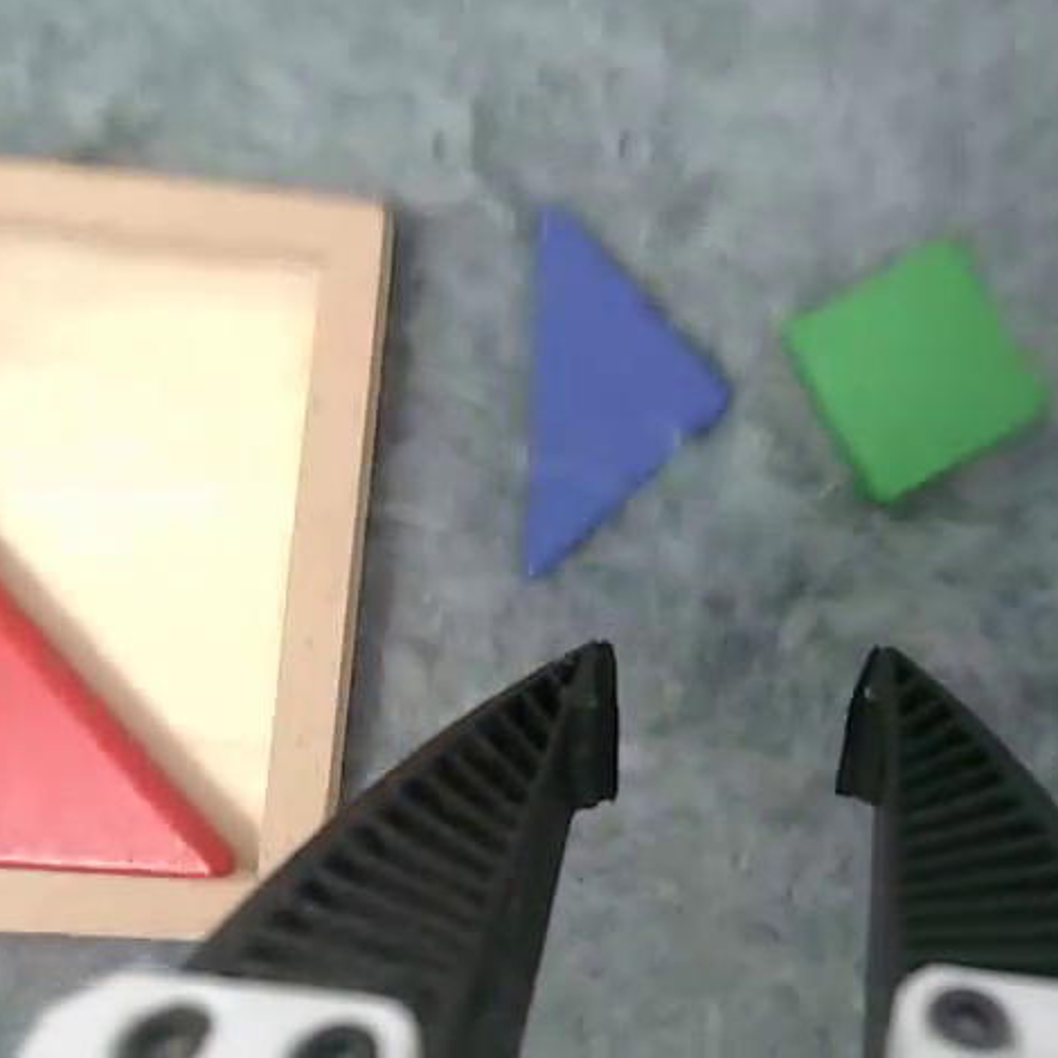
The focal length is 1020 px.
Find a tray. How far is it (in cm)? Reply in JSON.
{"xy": [352, 476], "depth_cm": 17.0}
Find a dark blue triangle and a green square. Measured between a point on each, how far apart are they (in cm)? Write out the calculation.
Dark blue triangle: at (602, 392), depth ≈ 17.7 cm
Green square: at (915, 368), depth ≈ 18.1 cm
Offset across the image ≈ 5.6 cm
Depth offset = 18.1 - 17.7 = 0.4 cm
Total distance = sqrt(offset across the image^2 + depth offset^2) = sqrt(5.6^2 + 0.4^2) = 5.6 cm
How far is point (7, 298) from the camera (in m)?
0.17
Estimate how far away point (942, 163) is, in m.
0.19
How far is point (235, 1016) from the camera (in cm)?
7.2
